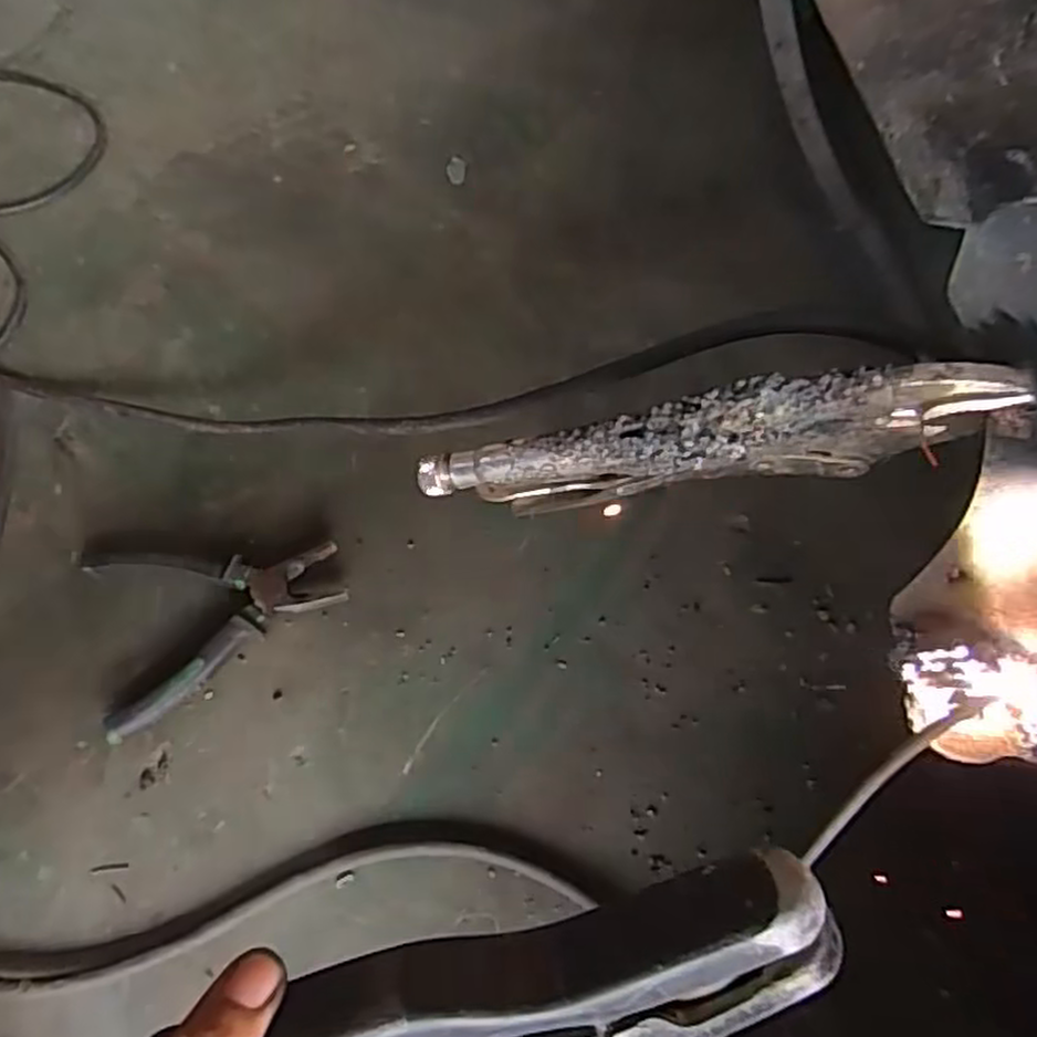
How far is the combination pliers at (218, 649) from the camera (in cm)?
52.6
